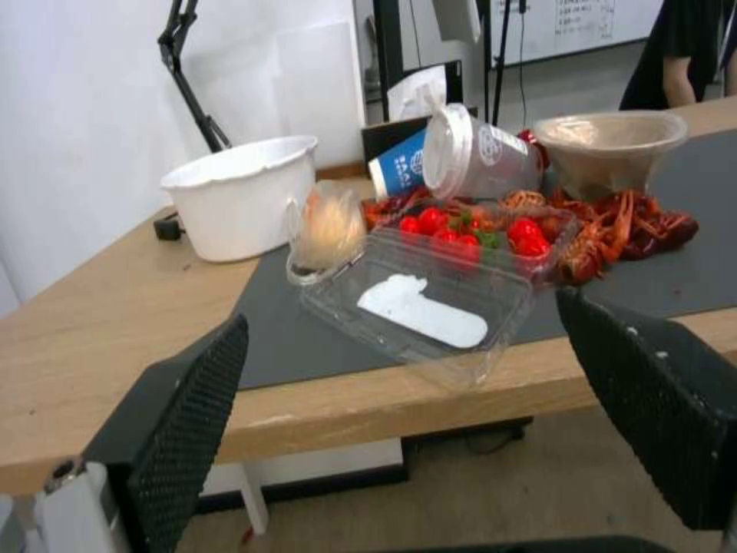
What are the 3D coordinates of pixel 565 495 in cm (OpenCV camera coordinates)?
(53.2, 43.2, 101.4)

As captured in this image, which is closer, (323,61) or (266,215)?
(266,215)

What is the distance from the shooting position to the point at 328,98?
754 millimetres

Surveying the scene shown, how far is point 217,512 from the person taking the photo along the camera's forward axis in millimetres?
1141

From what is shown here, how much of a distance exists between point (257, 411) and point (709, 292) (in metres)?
0.335

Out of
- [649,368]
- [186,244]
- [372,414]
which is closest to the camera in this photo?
[649,368]

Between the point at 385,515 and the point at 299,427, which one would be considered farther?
the point at 385,515

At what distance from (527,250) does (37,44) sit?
98.4 centimetres

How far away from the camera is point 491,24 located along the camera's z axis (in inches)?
92.33

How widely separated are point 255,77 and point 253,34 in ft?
0.202

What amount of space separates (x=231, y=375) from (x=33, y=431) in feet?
0.952

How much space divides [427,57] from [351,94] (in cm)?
203.6

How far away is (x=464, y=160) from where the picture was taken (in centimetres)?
41.3

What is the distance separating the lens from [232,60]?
766mm

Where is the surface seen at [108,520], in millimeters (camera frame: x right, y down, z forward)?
(-43, 29, 60)

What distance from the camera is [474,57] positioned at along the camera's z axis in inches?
100.06

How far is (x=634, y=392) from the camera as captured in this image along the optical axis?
85 millimetres

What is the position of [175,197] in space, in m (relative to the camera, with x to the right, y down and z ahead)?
(-0.247, -0.083, 0.469)

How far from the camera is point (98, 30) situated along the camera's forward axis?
74.3 cm

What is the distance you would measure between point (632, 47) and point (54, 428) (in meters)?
3.456

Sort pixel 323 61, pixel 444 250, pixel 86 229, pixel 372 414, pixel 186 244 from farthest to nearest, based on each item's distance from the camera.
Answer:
1. pixel 86 229
2. pixel 323 61
3. pixel 186 244
4. pixel 444 250
5. pixel 372 414

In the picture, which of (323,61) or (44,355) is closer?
(44,355)

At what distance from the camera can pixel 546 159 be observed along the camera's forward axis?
485 millimetres
